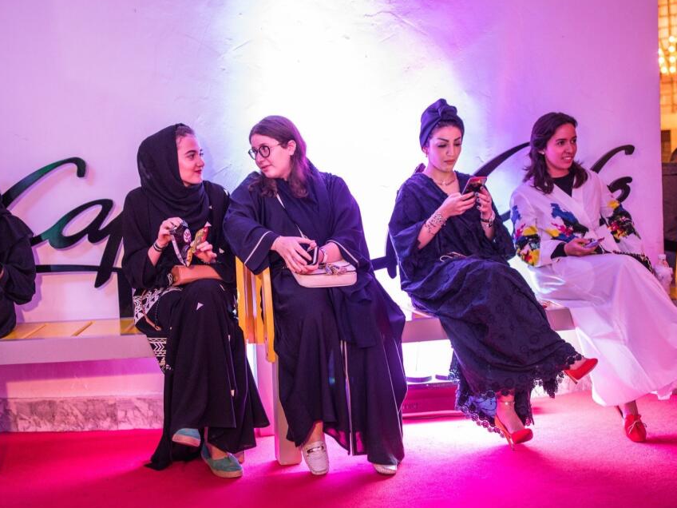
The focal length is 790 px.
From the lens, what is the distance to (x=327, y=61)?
423cm

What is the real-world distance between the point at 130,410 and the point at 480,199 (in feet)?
6.70

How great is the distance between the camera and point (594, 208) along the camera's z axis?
4.09 m

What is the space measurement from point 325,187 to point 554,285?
1.22 meters

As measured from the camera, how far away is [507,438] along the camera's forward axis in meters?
3.32

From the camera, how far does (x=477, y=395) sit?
11.2 ft

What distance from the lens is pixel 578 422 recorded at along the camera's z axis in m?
3.70

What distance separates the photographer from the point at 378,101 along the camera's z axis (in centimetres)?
428

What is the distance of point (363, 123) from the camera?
427cm

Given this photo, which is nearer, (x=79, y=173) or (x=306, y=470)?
(x=306, y=470)

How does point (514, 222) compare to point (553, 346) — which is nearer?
point (553, 346)

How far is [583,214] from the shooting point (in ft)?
13.2

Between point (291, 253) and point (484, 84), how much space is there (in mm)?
1794

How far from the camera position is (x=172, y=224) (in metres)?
3.33

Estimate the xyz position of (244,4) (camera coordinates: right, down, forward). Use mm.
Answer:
(-493, -1310, 4133)

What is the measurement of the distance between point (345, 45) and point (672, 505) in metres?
2.73

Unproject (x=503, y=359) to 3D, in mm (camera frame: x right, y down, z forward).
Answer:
(676, 435, 3303)

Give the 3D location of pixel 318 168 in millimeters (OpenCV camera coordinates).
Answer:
(-106, -456, 4245)

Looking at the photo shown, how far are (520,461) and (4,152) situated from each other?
113 inches

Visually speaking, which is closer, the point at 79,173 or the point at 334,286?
the point at 334,286

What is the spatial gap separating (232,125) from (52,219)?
3.45 ft
